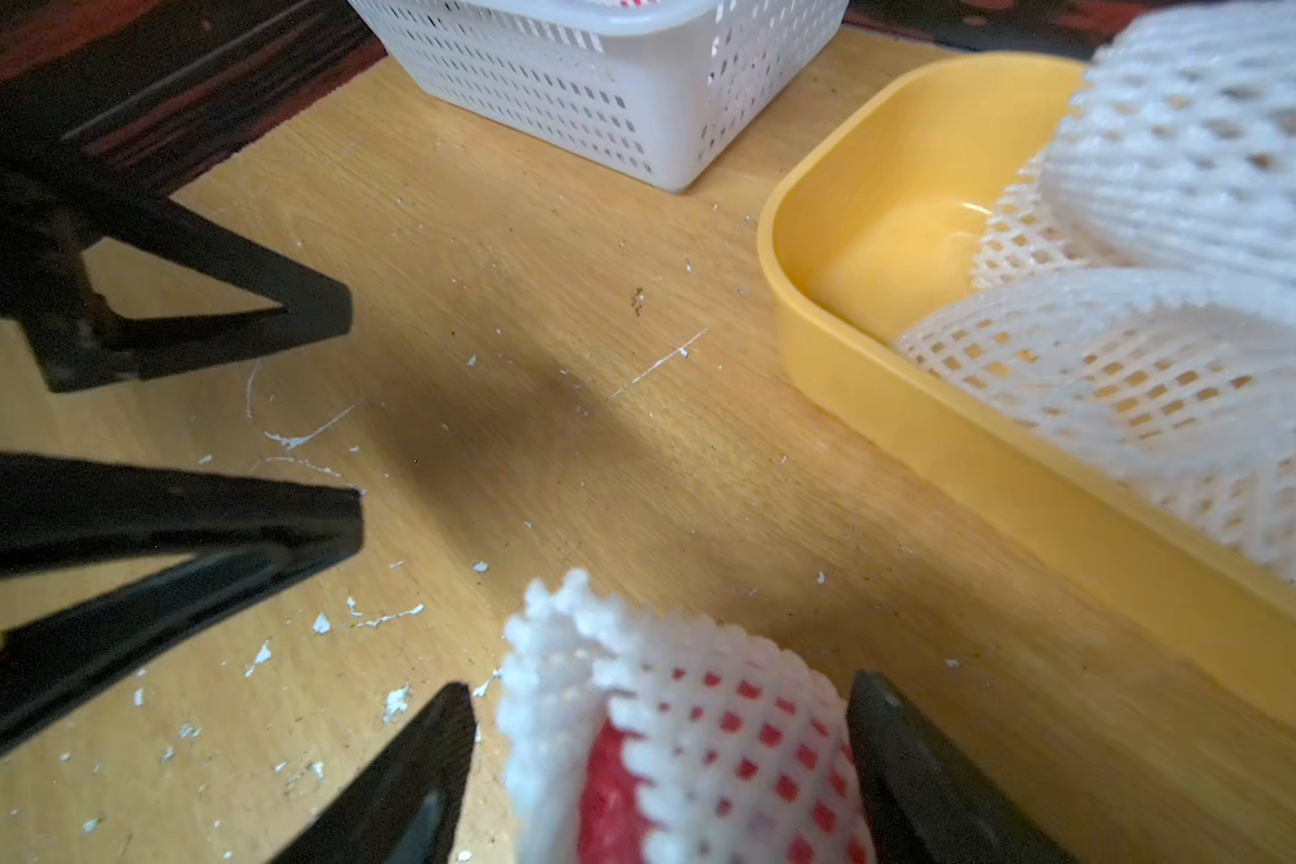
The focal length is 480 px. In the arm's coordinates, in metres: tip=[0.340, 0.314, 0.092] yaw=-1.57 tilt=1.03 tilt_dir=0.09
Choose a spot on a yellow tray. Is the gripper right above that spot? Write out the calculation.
Yellow tray: pixel (872, 223)
Where the gripper would land: (691, 725)
Gap right in the image ≈ 0.099 m
Gap up in the image ≈ 0.206 m
Image right, in the arm's axes = (cos(yaw), sin(yaw)) = (cos(-1.57), sin(-1.57)) = (0.001, -1.000)
Image up, in the arm's axes = (-sin(yaw), cos(yaw)) = (1.000, 0.001)
Move = gap right · image right + gap up · image up = 0.099 · (0.001, -1.000) + 0.206 · (1.000, 0.001) = (0.206, -0.099) m
New position = tip + move = (0.340, 0.314) + (0.206, -0.099) = (0.546, 0.215) m
Length of the move = √(0.206² + (-0.099)²) = 0.229 m
Lined up (within 0.02 m)? 0.229 ≥ 0.02, so no
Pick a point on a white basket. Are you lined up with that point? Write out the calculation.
White basket: pixel (637, 85)
Where the gripper would land: (691, 725)
Gap right in the image ≈ -0.012 m
Gap up in the image ≈ 0.241 m
Image right, in the arm's axes = (cos(yaw), sin(yaw)) = (cos(-1.57), sin(-1.57)) = (0.001, -1.000)
Image up, in the arm's axes = (-sin(yaw), cos(yaw)) = (1.000, 0.001)
Move = gap right · image right + gap up · image up = -0.012 · (0.001, -1.000) + 0.241 · (1.000, 0.001) = (0.241, 0.012) m
New position = tip + move = (0.340, 0.314) + (0.241, 0.012) = (0.581, 0.326) m
Length of the move = √(0.241² + 0.012²) = 0.241 m
Lined up (within 0.02 m)? 0.241 ≥ 0.02, so no
